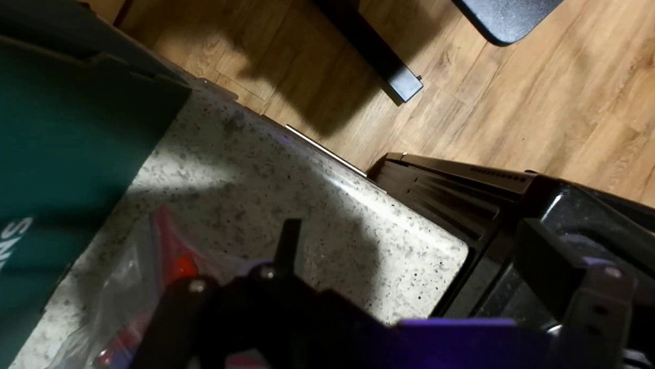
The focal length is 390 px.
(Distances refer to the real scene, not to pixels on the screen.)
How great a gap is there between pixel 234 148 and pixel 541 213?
0.818ft

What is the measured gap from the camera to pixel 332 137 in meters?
1.21

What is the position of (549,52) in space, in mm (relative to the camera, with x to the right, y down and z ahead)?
(663, -392, 1172)

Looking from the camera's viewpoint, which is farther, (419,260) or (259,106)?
(259,106)

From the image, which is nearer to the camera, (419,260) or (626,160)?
(419,260)

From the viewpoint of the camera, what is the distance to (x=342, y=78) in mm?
1188

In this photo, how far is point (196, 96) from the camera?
13.06 inches

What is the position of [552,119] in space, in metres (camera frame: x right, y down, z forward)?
(0.685, -0.198, 1.196)

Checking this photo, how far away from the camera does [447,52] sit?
1.17 m

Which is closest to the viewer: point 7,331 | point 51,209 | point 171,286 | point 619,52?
point 171,286

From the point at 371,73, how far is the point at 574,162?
2.254 feet

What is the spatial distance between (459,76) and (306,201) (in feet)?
3.27

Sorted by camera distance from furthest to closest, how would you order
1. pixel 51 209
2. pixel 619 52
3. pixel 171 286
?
1. pixel 619 52
2. pixel 51 209
3. pixel 171 286

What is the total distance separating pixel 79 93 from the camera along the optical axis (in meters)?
0.19

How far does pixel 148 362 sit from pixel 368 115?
1.16 m

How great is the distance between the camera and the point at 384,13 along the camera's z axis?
1.16 metres

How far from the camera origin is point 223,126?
0.33m

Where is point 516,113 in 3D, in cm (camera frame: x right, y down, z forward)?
(57.5, -21.5, 119.4)

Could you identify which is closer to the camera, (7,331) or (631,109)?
(7,331)

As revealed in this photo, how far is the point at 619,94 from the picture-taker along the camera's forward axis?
3.891 ft

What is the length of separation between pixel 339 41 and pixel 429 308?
98.6 cm

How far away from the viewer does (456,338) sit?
9.0 cm

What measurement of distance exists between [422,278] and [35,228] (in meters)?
0.28
